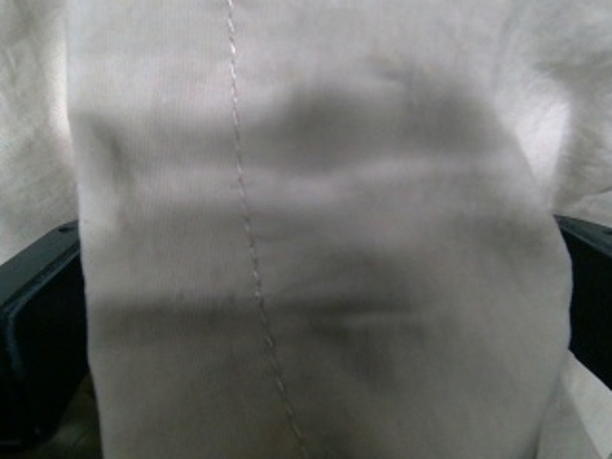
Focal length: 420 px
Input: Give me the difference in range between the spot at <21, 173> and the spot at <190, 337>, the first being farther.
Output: 0.021 m
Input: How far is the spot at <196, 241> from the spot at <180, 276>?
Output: 0.006 m
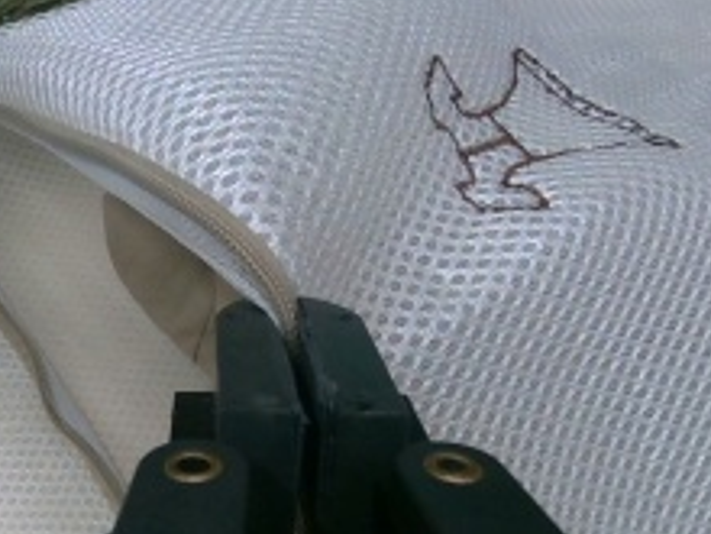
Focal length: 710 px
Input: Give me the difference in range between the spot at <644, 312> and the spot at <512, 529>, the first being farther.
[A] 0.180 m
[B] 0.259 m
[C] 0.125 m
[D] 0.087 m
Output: [C] 0.125 m
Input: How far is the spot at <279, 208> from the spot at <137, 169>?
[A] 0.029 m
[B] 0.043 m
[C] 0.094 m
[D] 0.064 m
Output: [A] 0.029 m
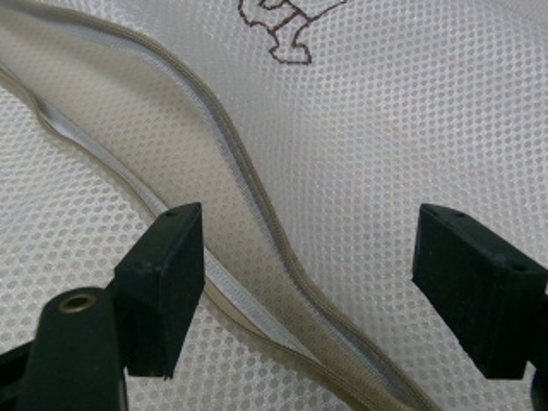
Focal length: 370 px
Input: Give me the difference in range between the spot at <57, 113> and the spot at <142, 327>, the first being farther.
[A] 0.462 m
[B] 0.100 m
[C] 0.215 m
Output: [B] 0.100 m
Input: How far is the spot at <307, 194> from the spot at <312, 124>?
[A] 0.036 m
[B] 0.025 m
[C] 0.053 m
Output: [A] 0.036 m
